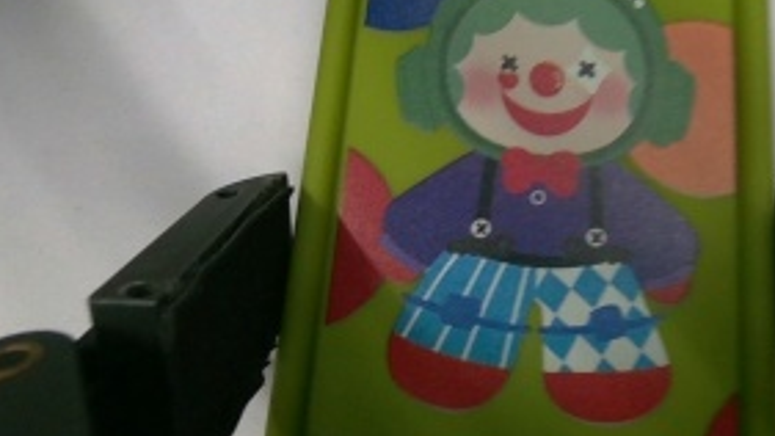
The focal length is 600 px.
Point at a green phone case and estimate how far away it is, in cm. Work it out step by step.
Location: (547, 175)
Edge pixels: (307, 162), (770, 162)
Apparent size = 770 - 307 = 463 px
Real size ≈ 6.9 cm
Distance = focal length * real size / apparent size = 600 * 6.9 / 463 = 8.9 cm
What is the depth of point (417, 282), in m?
0.083
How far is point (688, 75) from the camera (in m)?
0.099
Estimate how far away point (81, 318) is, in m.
0.103
